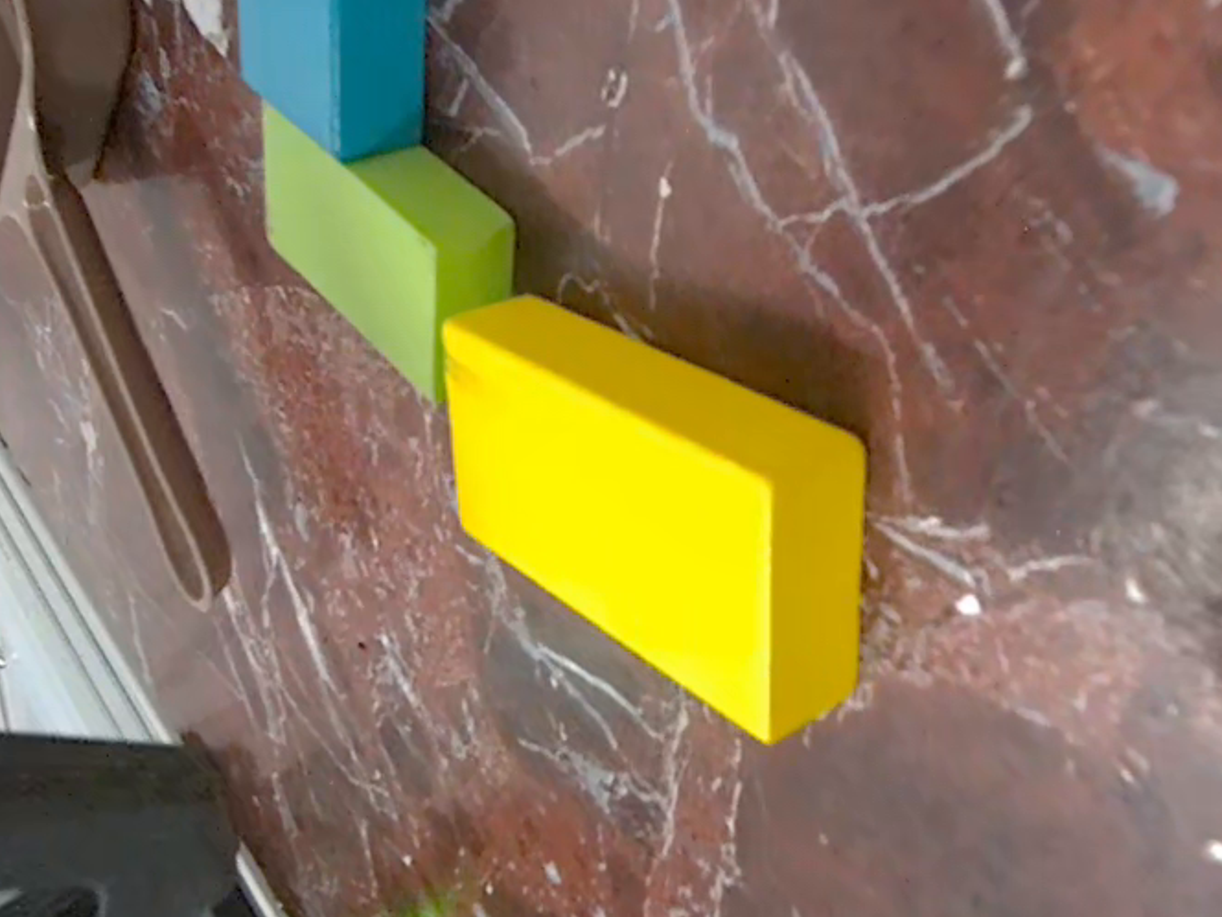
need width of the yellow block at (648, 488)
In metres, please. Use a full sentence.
In reality, the yellow block at (648, 488) is 0.032 m wide.
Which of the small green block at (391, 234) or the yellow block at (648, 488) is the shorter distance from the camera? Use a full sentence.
Comparing how far the small green block at (391, 234) and the yellow block at (648, 488) are from the camera, the nearer is the yellow block.
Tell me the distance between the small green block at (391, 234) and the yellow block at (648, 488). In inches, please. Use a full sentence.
A straight line from the small green block at (391, 234) to the yellow block at (648, 488) would be 2.3 in long.
